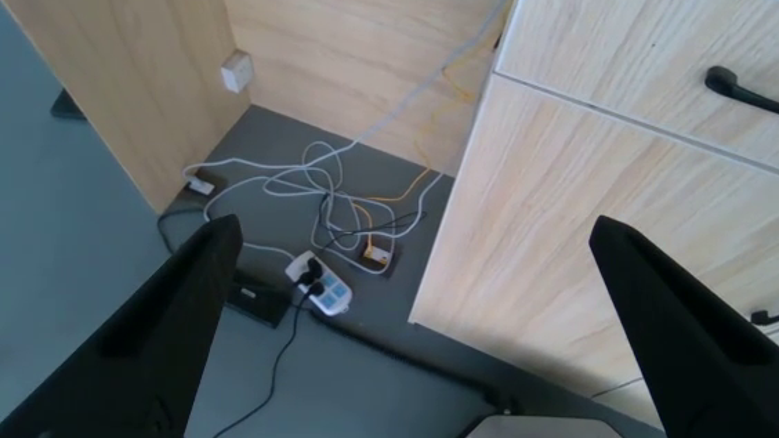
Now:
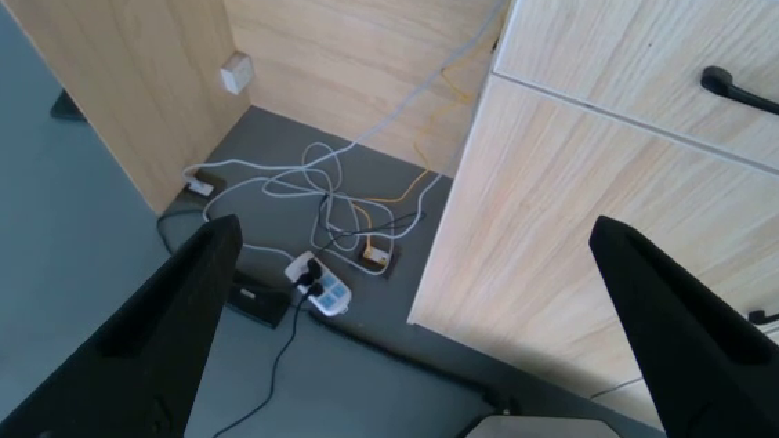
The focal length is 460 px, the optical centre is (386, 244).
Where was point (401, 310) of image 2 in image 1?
[402, 309]
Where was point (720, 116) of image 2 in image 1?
[724, 117]
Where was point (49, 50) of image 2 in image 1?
[48, 49]
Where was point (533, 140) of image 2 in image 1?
[535, 140]
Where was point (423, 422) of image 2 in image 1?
[424, 421]
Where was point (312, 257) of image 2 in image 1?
[313, 256]
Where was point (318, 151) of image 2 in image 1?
[319, 150]
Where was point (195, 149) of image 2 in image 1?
[195, 148]
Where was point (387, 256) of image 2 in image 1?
[388, 255]
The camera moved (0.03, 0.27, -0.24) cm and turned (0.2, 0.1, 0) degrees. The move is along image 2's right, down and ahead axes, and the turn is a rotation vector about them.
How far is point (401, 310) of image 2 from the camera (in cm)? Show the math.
Match in image 1: (402, 309)
Lens distortion: small
With the camera's turn undone = (402, 309) rotated by (-0.2, -0.1, 0) degrees = (401, 311)
Shift in y = 311 - 310 = 1 px, too small to triangulate
Depth by eye ≈ 104.6 cm
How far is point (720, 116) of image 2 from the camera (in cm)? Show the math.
Match in image 1: (724, 117)
Lens distortion: small
With the camera's turn undone = (724, 117) rotated by (-0.2, -0.1, 0) degrees = (722, 119)
Shift in y = 119 - 116 = 3 px, too small to triangulate
Depth by eye ≈ 37.8 cm
